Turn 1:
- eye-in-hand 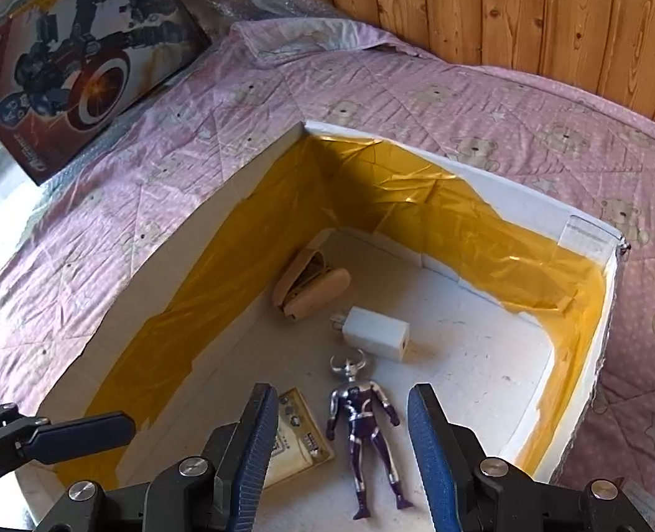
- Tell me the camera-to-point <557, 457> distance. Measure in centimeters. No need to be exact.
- It's about 11 cm away.
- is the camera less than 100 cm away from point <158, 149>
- Yes
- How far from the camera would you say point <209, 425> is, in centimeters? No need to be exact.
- It's roughly 27 cm from the lens.
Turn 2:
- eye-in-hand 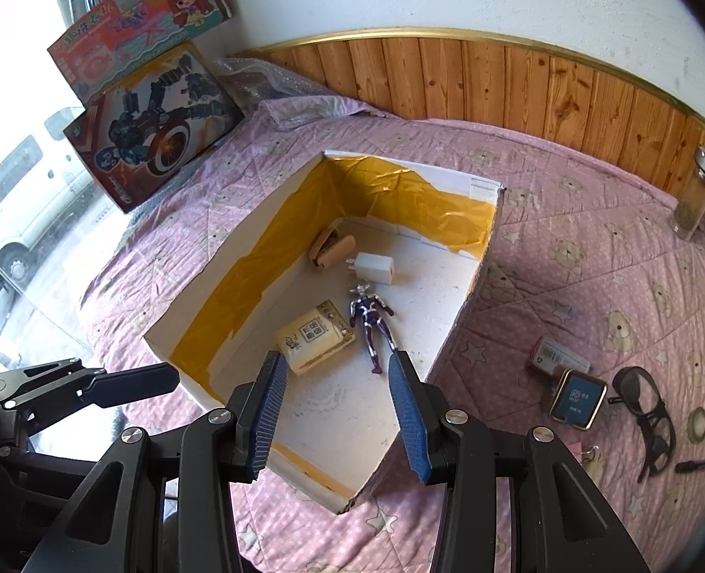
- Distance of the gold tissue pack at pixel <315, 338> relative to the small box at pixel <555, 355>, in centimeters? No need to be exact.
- About 26 cm apart.
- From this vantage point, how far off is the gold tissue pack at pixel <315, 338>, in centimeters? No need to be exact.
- Close to 31 cm.
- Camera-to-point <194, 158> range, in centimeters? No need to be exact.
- Roughly 69 cm from the viewpoint.
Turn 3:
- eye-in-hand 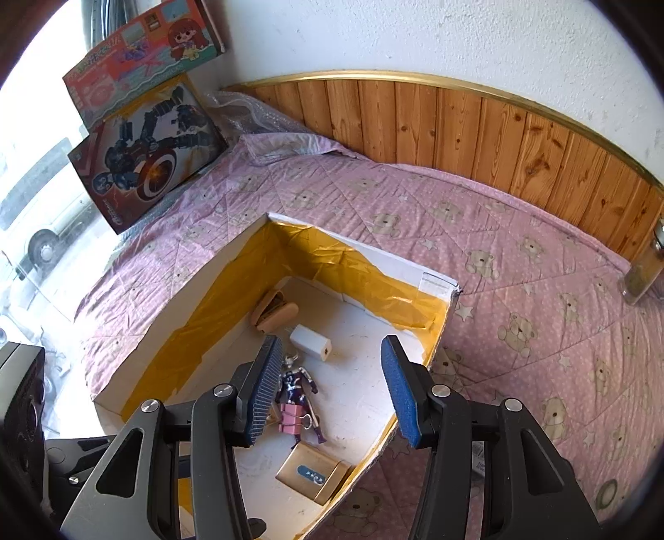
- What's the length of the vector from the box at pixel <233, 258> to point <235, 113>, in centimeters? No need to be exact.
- They're about 62 cm apart.
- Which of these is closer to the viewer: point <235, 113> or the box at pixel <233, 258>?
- The box at pixel <233, 258> is closest.
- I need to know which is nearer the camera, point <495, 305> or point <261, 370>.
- Going with point <261, 370>.
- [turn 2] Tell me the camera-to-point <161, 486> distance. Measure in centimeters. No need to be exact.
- Roughly 6 cm.
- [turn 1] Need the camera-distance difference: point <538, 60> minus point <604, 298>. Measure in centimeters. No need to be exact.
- By about 28 cm.
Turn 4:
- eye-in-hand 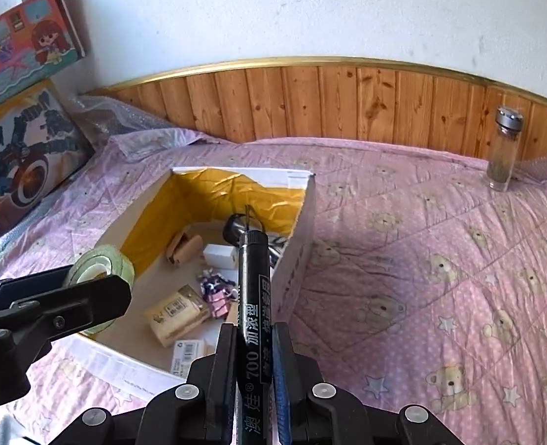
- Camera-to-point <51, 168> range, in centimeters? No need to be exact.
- 72 cm, roughly.
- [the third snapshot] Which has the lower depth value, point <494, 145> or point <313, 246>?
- Point <313, 246> is nearer.
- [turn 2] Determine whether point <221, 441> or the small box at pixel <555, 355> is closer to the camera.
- Looks like point <221, 441>.
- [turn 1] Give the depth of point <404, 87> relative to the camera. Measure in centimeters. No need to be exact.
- The depth is 49 cm.
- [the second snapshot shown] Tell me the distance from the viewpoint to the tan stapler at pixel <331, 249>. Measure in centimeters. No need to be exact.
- Depth: 38 cm.
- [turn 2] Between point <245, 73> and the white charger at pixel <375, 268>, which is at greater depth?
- Point <245, 73> lies farther out.
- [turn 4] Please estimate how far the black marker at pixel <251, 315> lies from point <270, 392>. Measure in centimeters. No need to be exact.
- They're about 3 cm apart.
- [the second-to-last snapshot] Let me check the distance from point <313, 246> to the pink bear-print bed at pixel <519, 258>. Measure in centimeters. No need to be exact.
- About 34 cm, straight-line.
